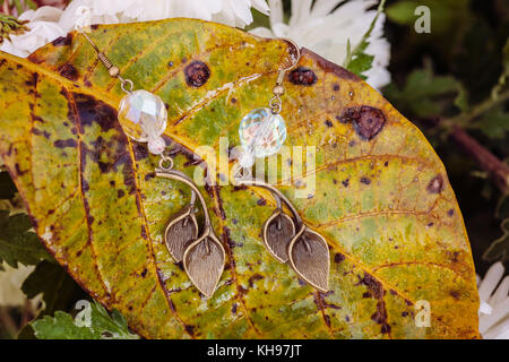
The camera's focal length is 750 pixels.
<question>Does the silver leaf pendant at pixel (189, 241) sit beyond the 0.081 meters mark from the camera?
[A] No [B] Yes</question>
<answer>B</answer>
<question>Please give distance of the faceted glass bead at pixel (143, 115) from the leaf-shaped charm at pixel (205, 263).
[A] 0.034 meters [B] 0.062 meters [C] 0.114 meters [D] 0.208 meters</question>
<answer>A</answer>
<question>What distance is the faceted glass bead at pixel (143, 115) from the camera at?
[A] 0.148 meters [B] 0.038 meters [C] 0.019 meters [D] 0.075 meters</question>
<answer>A</answer>
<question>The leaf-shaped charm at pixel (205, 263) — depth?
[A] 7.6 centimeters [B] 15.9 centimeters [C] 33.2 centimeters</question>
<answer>B</answer>
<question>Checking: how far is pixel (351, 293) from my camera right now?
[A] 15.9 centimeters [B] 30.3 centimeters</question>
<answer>A</answer>
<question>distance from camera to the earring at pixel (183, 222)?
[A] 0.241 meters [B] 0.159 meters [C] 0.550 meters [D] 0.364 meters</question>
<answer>B</answer>
